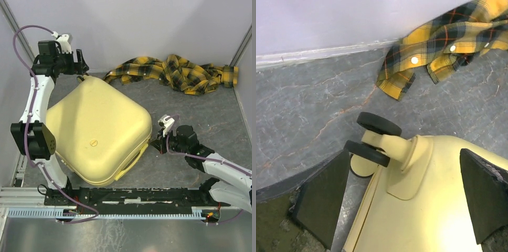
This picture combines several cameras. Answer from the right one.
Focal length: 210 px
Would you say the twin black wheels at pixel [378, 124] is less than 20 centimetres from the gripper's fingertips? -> yes
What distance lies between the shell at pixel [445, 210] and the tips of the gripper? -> 7.4 centimetres
